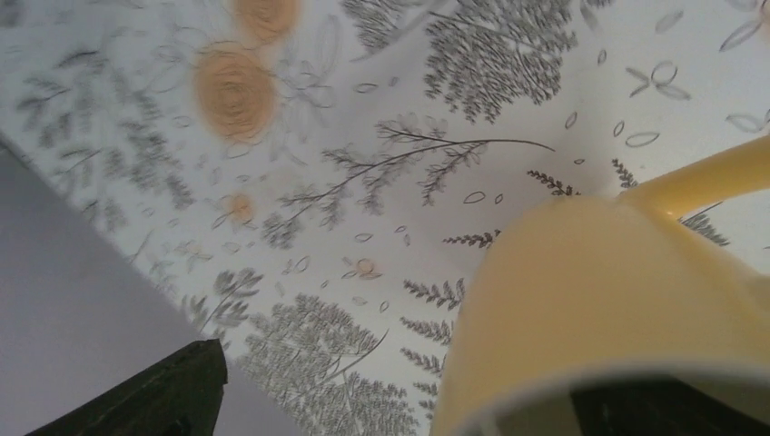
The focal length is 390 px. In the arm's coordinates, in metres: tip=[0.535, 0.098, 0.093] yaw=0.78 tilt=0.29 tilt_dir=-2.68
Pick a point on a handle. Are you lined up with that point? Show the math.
Handle: at (677, 199)
Spot straight below the gripper: (443, 238)
Error right in the picture: about 0.079 m
Error up in the picture: about 0.024 m
Picture right, in the arm's axes = (cos(yaw), sin(yaw)) = (cos(0.78), sin(0.78)) = (0.711, 0.703)
Picture up, in the arm's axes = (-sin(yaw), cos(yaw)) = (-0.703, 0.711)
Move = error right * picture right + error up * picture up = 0.079 * (0.711, 0.703) + 0.024 * (-0.703, 0.711) = (0.039, 0.073) m
Goal = tip + move = (0.535, 0.098) + (0.039, 0.073) = (0.574, 0.171) m
Length of the move = sqrt(0.039^2 + 0.073^2) = 0.083 m
Lined up (within 0.02 m)? 0.083 >= 0.02, so no
